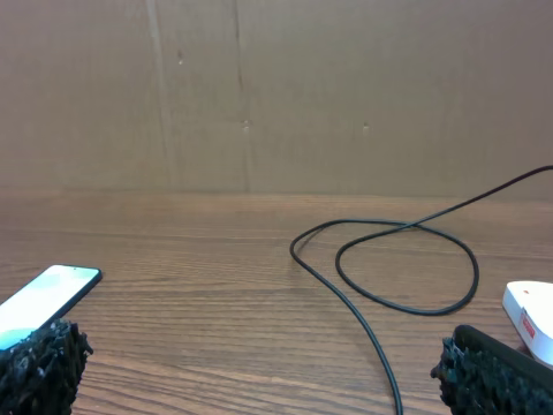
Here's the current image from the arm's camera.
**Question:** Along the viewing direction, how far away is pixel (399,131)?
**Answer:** 57.0 cm

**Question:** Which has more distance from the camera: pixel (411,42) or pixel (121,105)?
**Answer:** pixel (121,105)

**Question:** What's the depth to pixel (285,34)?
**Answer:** 54.3 cm

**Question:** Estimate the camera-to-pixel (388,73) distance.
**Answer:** 53.9 cm

